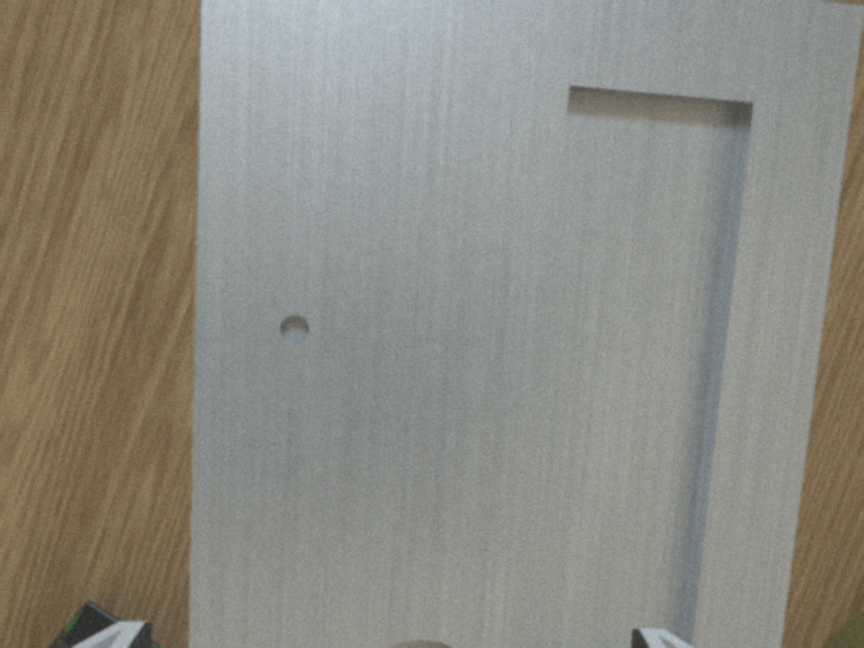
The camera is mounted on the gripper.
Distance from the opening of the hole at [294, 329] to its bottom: 0.003 metres
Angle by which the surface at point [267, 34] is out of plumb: 90°
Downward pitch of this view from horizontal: 78°
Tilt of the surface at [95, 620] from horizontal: 90°
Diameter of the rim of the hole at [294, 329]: 0.005 metres
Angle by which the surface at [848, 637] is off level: 90°
